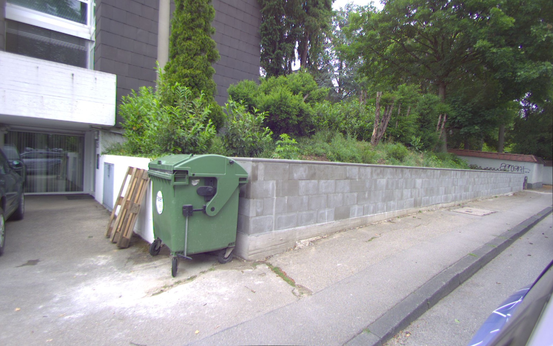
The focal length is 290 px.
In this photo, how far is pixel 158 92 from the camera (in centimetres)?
508

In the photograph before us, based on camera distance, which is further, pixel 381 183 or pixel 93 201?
pixel 93 201

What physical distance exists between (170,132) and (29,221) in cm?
367

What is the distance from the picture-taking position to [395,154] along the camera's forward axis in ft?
33.2

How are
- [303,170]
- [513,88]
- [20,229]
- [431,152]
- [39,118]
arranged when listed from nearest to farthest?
1. [303,170]
2. [20,229]
3. [39,118]
4. [431,152]
5. [513,88]

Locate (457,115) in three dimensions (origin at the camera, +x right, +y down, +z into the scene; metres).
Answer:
(11.84, -3.35, 18.34)

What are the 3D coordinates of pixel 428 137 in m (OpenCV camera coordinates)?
(7.44, -1.48, 13.68)

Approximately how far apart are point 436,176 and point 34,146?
40.6 feet

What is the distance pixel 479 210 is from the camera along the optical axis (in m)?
8.69

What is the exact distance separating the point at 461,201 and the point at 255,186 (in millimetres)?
9108

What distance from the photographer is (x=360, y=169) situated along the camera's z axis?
5827 millimetres

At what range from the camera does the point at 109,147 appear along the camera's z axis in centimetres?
797

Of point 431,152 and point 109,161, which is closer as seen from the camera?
point 109,161

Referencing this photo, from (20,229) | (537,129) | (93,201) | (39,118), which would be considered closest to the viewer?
(20,229)

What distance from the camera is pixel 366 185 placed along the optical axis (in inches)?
235

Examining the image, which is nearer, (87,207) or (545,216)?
(87,207)

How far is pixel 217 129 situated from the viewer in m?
5.88

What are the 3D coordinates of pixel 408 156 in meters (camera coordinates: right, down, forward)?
(4.96, -0.48, 10.48)

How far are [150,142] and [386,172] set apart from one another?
16.3ft

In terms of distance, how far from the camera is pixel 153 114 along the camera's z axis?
4.74 meters

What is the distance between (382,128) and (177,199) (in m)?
9.68

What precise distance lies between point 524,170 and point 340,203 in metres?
18.2

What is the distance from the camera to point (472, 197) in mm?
10789
